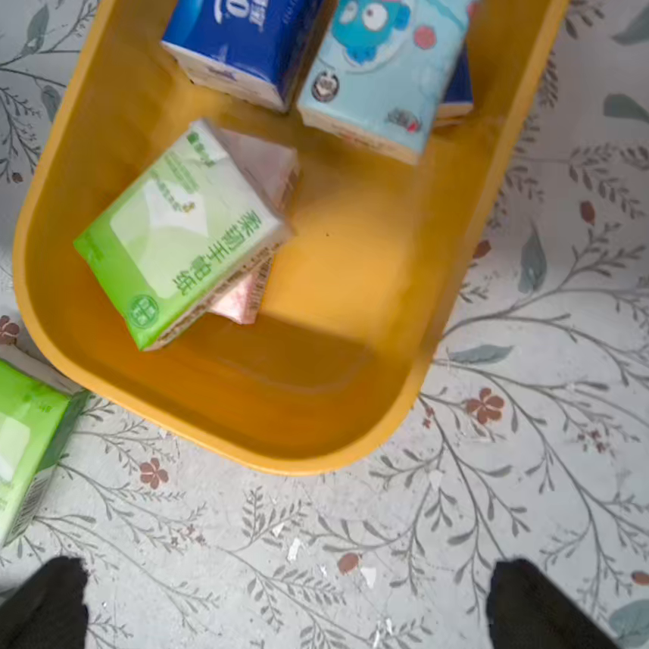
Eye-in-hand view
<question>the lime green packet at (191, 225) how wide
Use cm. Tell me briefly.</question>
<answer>The estimated width of the lime green packet at (191, 225) is 7 centimetres.</answer>
